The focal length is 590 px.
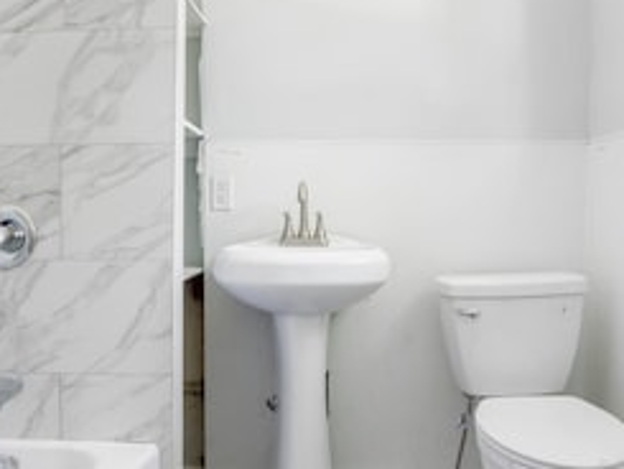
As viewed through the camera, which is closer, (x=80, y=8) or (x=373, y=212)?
(x=80, y=8)

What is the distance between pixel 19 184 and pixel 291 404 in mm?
935

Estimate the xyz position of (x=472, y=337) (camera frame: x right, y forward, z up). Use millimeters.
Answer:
(447, 1680, -281)

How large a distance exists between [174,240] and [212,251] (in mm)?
398

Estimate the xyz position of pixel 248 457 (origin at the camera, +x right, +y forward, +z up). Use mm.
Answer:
(-206, 1916, -701)

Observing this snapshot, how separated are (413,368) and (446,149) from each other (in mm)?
709

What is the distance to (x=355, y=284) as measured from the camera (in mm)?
1513

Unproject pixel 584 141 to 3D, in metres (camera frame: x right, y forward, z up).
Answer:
(0.87, 1.89, 0.31)

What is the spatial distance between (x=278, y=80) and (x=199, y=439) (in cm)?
121

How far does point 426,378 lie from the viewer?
1912 mm

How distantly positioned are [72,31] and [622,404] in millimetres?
1813

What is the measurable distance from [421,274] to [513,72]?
715 mm

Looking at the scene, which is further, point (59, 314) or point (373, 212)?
point (373, 212)

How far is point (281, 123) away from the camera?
188 cm

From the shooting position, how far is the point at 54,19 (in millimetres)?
1449

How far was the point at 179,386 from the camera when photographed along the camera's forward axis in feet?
4.97

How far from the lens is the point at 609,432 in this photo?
1.36 m

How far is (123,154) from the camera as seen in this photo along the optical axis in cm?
146

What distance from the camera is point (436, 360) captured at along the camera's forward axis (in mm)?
1912

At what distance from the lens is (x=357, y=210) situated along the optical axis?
1891mm

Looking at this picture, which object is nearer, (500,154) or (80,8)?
(80,8)
